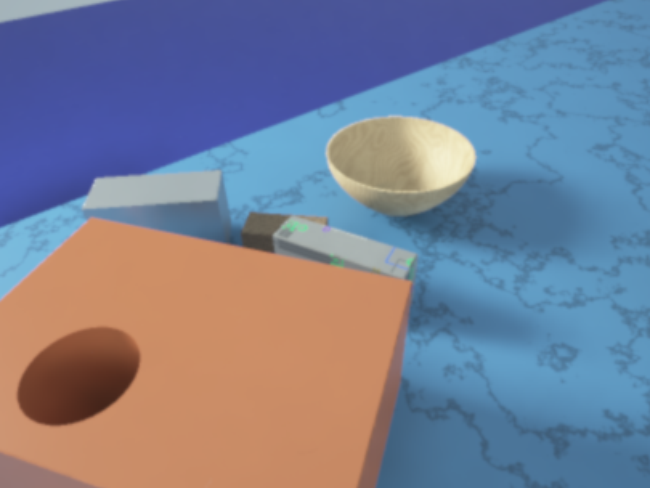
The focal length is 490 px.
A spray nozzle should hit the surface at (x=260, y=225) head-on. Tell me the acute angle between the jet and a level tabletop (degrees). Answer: 88
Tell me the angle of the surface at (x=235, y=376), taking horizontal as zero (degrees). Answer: 0
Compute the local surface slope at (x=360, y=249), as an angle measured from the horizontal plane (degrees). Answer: 0
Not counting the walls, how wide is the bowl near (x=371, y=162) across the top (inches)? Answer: 4
